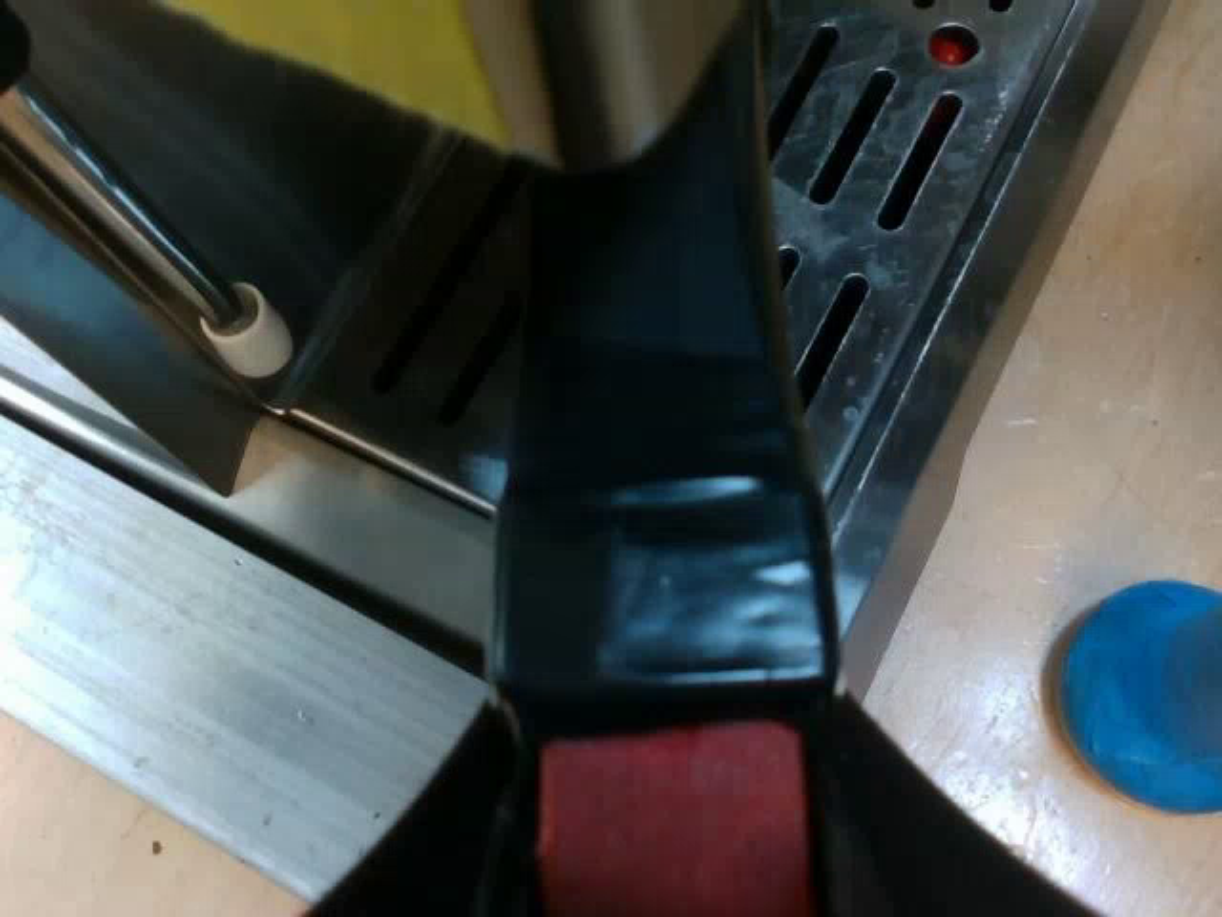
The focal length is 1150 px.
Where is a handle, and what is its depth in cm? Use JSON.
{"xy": [657, 442], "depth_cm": 9.1}
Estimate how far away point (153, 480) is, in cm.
24.6
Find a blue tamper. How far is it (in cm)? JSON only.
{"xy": [1144, 696], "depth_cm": 24.6}
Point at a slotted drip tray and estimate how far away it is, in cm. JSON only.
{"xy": [900, 172], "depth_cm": 25.0}
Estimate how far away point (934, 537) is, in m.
0.263
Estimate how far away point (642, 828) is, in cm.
8.5
